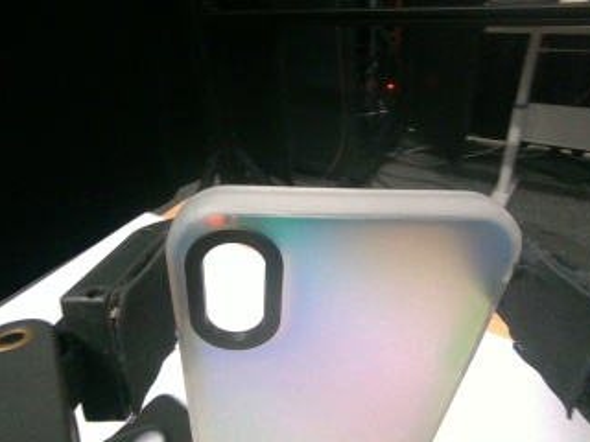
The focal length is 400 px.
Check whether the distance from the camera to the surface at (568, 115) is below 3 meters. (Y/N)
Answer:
Y
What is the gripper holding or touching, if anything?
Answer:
a frosted phone case
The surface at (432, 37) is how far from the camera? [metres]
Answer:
1.59
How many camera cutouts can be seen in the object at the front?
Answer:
There is one camera cutout.
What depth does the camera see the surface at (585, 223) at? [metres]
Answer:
1.45
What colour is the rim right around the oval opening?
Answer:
Black
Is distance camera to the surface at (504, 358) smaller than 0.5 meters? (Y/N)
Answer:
Y
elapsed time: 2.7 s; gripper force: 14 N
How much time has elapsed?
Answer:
2.7 s
